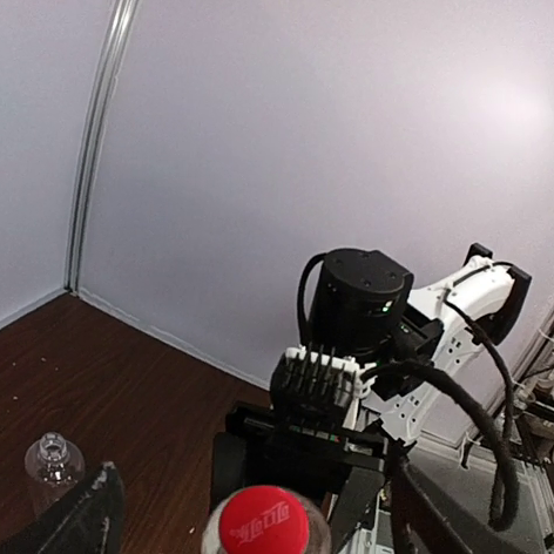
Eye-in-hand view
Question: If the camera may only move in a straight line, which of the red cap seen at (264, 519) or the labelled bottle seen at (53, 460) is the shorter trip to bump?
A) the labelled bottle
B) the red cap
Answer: B

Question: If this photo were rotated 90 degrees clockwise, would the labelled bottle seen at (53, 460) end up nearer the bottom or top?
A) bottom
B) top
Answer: B

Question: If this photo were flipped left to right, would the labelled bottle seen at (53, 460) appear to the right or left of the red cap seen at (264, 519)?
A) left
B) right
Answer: B

